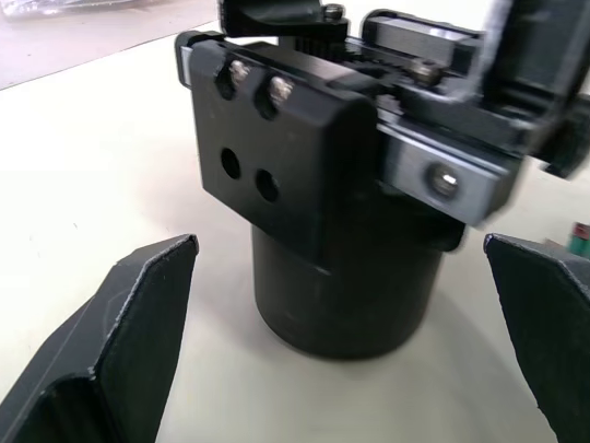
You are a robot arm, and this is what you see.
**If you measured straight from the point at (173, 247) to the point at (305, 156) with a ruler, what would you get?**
approximately 36 millimeters

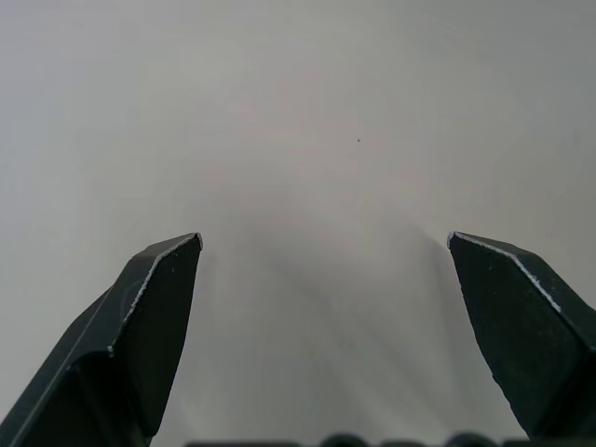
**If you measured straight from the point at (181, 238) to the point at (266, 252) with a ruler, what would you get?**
approximately 43 millimeters

